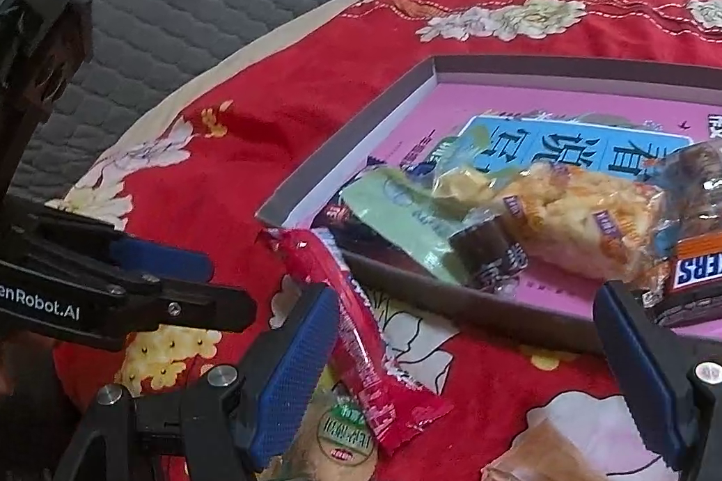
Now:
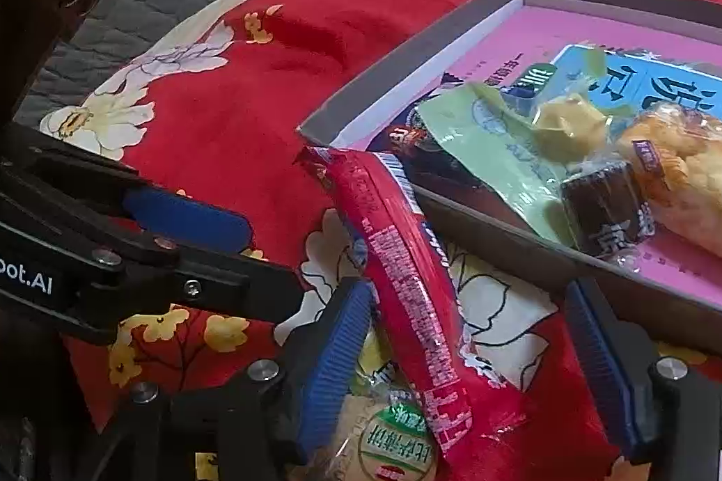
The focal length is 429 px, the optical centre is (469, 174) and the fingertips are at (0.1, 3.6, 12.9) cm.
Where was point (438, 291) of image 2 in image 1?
[363, 323]
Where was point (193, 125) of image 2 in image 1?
[168, 214]
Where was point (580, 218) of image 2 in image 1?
[465, 262]
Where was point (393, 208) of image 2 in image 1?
[326, 268]
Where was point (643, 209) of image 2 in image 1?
[514, 248]
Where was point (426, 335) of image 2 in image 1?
[355, 353]
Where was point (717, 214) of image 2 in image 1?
[574, 244]
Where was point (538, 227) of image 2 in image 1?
[437, 273]
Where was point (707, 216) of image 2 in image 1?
[568, 247]
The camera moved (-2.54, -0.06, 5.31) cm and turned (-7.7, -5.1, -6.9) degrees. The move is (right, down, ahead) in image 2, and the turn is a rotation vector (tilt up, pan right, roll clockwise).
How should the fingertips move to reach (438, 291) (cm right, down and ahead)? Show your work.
In image 1: (363, 323)
Lens distortion: too large to triangulate
Estimated depth ~ 11.8 cm
Right of the camera = (x - centre x) * depth / focal length = (438 - 469) * 11.8 / 429 = -0.9 cm
Down from the camera = (y - centre y) * depth / focal length = (291 - 174) * 11.8 / 429 = 3.2 cm
Offset = (right, down, depth) - fingertips = (-0.9, 3.2, 11.8) - (0.1, 3.6, 12.9) = (-1.0, -0.4, -1.1) cm
Would the fingertips close on that exact spot? yes
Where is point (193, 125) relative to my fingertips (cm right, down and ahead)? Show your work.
In image 1: (168, 214)
Lens distortion: too large to triangulate
Estimated depth ~ 26.2 cm
Right of the camera ~ -20.0 cm
Down from the camera ~ -3.6 cm
Offset = (right, down, depth) - fingertips = (-20.0, -3.6, 26.2) - (0.1, 3.6, 12.9) = (-20.1, -7.2, 13.3) cm
Would the fingertips close on that exact spot? no
